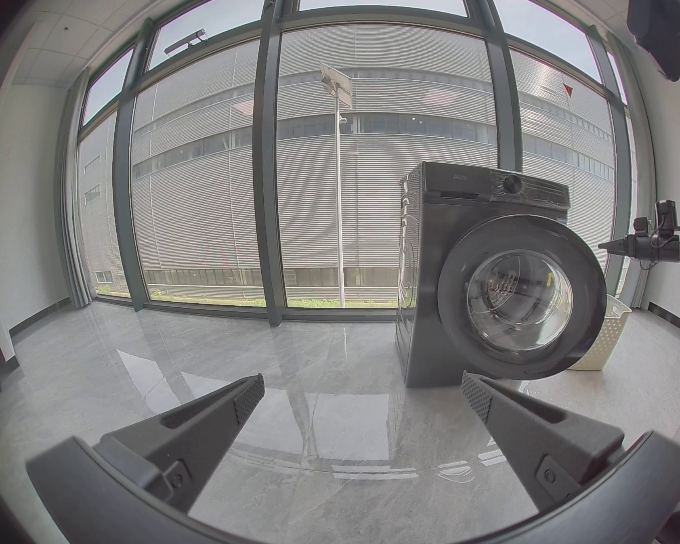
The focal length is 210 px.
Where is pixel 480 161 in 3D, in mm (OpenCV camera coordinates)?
(841, -676, 1015)

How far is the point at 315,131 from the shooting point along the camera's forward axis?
108.9 centimetres

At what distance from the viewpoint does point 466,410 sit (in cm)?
60.2

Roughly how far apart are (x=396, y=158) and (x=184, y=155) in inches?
56.65

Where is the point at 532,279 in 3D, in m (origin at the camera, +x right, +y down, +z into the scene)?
(0.677, 0.028, 0.567)

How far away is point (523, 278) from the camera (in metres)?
0.576

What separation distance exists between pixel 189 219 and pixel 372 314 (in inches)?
56.48

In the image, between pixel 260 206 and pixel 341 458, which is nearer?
pixel 341 458

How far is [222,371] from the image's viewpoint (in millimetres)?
884

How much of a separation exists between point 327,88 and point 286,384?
5.178 ft

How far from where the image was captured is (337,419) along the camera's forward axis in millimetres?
647

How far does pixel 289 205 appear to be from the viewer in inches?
48.53

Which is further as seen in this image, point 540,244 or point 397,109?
point 397,109

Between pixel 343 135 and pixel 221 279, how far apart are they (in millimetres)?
1258

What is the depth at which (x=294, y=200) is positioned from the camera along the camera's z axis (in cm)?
122.1

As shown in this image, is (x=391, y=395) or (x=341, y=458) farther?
(x=391, y=395)

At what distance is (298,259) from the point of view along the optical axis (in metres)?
1.322

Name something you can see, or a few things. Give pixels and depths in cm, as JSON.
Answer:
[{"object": "lamp post", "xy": [340, 189], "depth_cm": 117.1}, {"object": "slatted building", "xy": [205, 164], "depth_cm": 118.4}]
